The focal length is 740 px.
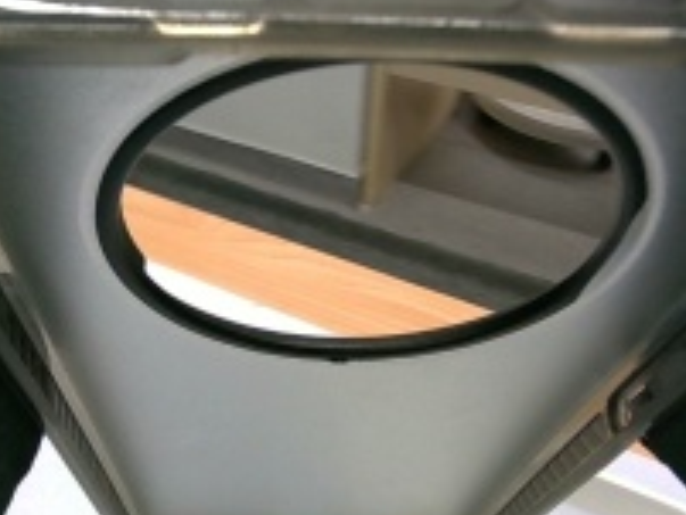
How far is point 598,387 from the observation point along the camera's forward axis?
86 mm

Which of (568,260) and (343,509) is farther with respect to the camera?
(568,260)

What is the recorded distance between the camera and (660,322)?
0.246ft

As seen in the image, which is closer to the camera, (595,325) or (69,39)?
(69,39)

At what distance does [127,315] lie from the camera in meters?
0.072

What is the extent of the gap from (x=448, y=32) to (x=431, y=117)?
1.932 m

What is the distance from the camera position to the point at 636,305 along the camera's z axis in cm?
7.2

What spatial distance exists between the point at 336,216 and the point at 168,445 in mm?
1595

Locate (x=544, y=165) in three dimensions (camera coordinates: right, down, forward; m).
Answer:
(0.500, -0.231, 1.911)

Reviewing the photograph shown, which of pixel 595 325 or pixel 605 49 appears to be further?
pixel 595 325

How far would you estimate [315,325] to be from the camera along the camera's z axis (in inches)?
19.18

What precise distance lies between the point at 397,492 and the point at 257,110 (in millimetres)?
1662

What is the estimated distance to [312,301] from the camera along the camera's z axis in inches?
20.03

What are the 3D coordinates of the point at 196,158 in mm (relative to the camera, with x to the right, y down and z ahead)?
(-375, -252, 1863)

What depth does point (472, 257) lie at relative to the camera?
158.8 cm

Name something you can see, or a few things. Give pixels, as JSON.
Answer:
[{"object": "clear phone case", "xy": [373, 414]}]

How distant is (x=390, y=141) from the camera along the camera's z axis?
1.713m

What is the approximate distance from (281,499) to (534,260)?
4.990ft
